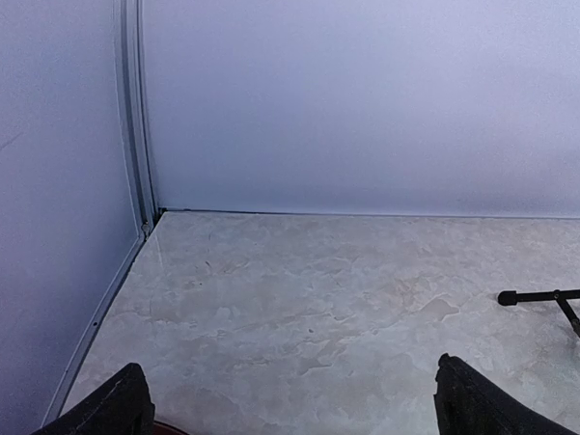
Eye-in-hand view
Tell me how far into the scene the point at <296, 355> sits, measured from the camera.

269 mm.

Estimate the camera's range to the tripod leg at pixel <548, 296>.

273 mm.

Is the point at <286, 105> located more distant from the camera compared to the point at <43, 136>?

Yes.

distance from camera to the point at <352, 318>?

307 mm.

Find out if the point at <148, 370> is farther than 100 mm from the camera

Yes.

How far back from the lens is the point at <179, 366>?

252 mm.

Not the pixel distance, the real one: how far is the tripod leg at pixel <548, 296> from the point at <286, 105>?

391 mm.

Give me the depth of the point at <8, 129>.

197 mm.

